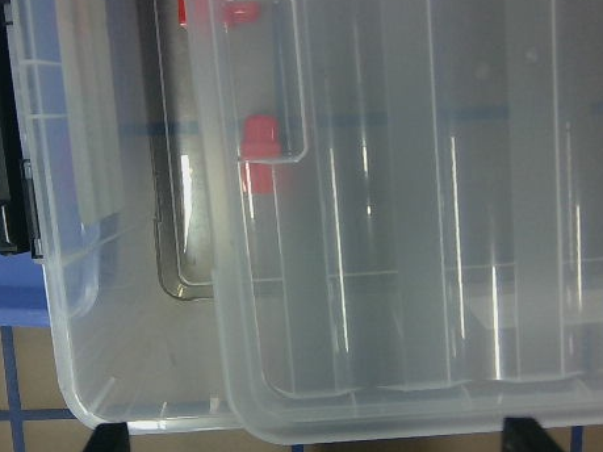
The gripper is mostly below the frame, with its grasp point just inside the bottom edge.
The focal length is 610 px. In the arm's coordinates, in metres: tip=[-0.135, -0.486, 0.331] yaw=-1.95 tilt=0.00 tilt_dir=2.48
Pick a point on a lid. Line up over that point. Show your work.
Lid: at (359, 271)
Going straight down, the gripper lands at: (283, 236)
Gap right in the picture ≈ 0.061 m
Gap up in the picture ≈ -0.031 m
Picture right, in the arm's axes = (cos(yaw), sin(yaw)) = (cos(-1.95), sin(-1.95)) = (-0.370, -0.929)
Picture up, in the arm's axes = (-sin(yaw), cos(yaw)) = (0.929, -0.370)
Move = gap right × picture right + gap up × picture up = 0.061 × (-0.370, -0.929) + (-0.031) × (0.929, -0.370) = (-0.051, -0.045) m
New position = tip + move = (-0.135, -0.486) + (-0.051, -0.045) = (-0.186, -0.531) m
Distance to move = √((-0.051)² + (-0.045)²) = 0.068 m
Lined up before moving (within 0.02 m)? 0.068 ≥ 0.02, so no
